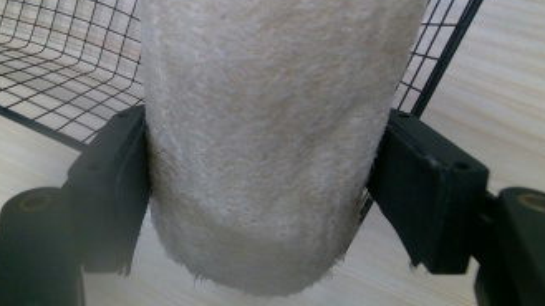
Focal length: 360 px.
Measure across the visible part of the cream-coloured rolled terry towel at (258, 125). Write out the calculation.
True span ≈ 4.6 cm
Edges: (146, 111), (379, 140)
Span in pixels = √((379 − 146)² + (140 − 111)²) = 235 px
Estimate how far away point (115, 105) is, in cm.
24.1
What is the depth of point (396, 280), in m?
0.225
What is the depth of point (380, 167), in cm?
8.9
